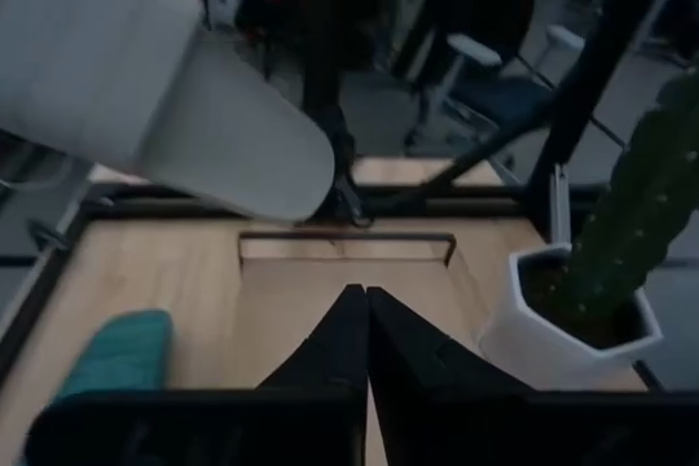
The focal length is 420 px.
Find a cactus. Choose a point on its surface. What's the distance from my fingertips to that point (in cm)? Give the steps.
Where the fingertips would meet: pixel (364, 310), depth ≈ 11.0 cm
Cactus: pixel (680, 149), depth ≈ 29.0 cm
Ahead = object depth − fingertip depth = 29.0 − 11.0 = 18.0 cm
Right of the fingertips ≈ 23.8 cm
Down from the fingertips ≈ -8.0 cm
Total distance = √(ahead² + right² + down²) = √(18.0² + 23.8² + (-8.0)²) = 30.9 cm
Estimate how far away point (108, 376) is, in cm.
38.4
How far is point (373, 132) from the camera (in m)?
2.808
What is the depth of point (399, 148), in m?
2.660
